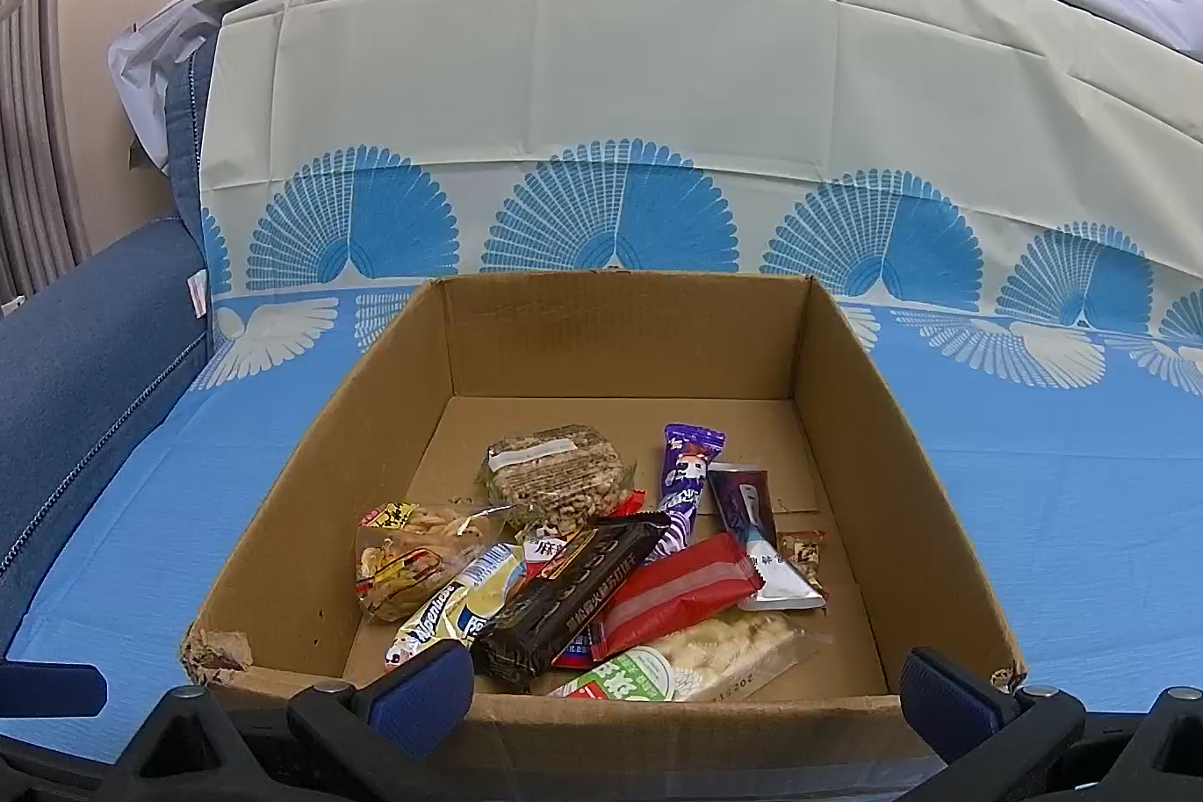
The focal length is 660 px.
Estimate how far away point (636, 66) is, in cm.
57.6
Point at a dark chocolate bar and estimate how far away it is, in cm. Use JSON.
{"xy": [572, 600], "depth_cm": 28.6}
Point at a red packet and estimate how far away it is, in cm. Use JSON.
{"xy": [681, 596], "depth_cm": 28.4}
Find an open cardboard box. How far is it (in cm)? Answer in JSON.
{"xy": [896, 477], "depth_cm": 29.4}
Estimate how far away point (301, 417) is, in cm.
51.4
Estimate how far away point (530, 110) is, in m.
0.59
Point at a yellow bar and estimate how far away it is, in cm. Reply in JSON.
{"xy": [453, 613], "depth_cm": 28.5}
